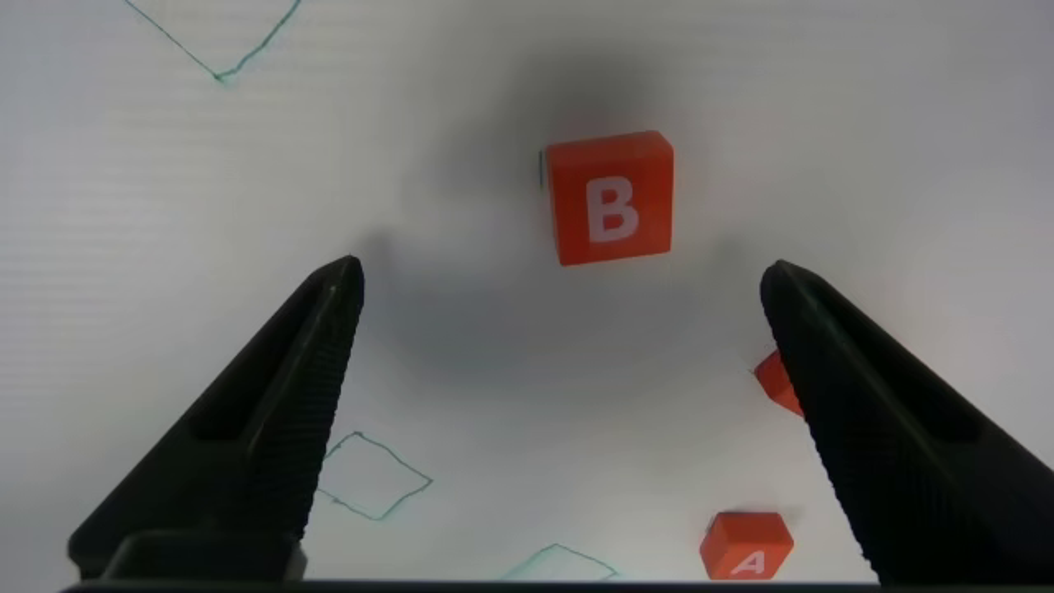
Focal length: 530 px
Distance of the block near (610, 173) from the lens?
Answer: 12.7 centimetres.
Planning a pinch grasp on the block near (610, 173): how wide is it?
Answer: 3.0 centimetres.
